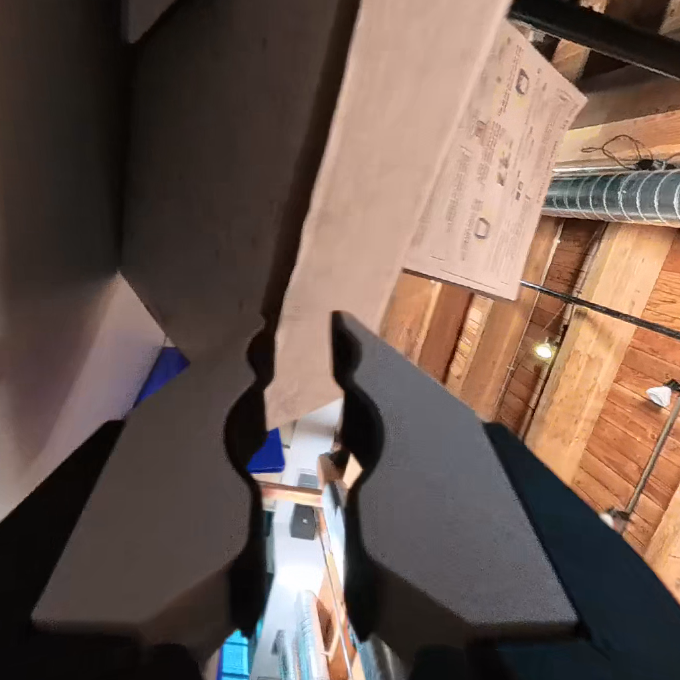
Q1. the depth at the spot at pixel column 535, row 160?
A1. 768 mm

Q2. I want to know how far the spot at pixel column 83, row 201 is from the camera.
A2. 159 mm

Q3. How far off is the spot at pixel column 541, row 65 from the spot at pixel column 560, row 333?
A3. 4004 mm

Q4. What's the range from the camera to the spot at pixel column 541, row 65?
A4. 707 mm

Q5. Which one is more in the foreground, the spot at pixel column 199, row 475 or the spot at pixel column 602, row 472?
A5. the spot at pixel column 199, row 475

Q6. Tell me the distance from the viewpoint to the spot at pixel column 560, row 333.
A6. 4413 mm

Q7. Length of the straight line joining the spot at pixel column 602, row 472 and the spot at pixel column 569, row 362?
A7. 768 mm

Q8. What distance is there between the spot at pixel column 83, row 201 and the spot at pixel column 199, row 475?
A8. 114 mm

